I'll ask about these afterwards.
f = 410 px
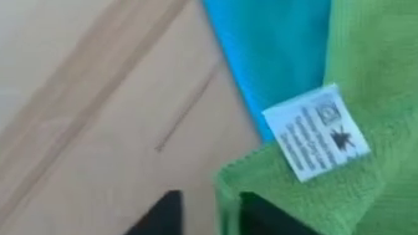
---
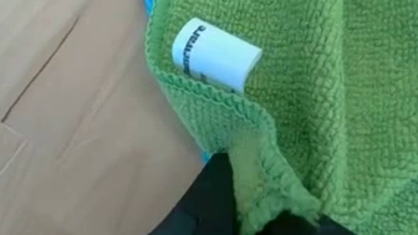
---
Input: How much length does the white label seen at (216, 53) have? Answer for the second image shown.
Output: Approx. 2.2 cm
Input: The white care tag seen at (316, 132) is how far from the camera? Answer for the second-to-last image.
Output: Approx. 13.7 cm
